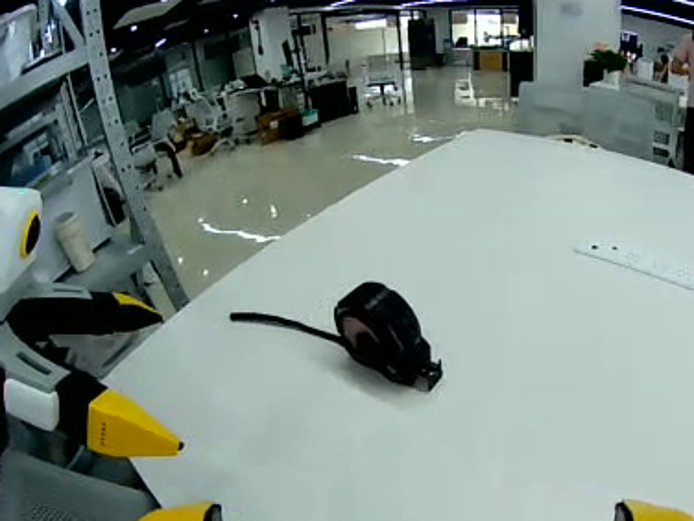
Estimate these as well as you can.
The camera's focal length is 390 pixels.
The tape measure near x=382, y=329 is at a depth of 33.1 cm.
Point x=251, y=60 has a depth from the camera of 575.0 cm.
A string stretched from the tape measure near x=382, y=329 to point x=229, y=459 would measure 19.0 cm.
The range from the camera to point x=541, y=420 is 28.7 cm.
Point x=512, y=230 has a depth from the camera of 56.5 cm.
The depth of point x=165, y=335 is 51.3 cm.
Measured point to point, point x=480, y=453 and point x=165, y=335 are 44.4 cm apart.
